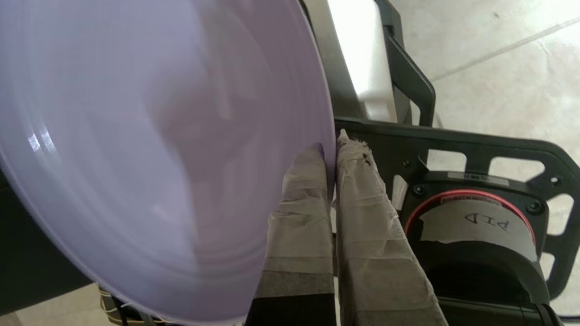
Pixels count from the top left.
ok so the point at (440, 26) and the lavender plate at (134, 136), which one is further away from the camera in this shot point at (440, 26)
How far are the point at (509, 7) and the lavender plate at (134, 136) from each other in mm? Roughly is fine. 613
If you measured from the camera, would the point at (509, 7) or the point at (87, 246) be closer? point at (87, 246)
I want to know how far the point at (82, 211) is from the camera. Report lengths in mm. Roughly is fine. 214
Let me know the depth of the point at (3, 71). Report lengths in mm. Roughly is fine. 187
What depth does the camera see the point at (29, 81) at in mm? Roughly is fine. 195
What is the distance between the camera and the point at (105, 103) in mm? Roughly is fine. 212
Q: distance between the point at (3, 71) and the point at (29, 81) in mm? Roughly is fine. 11
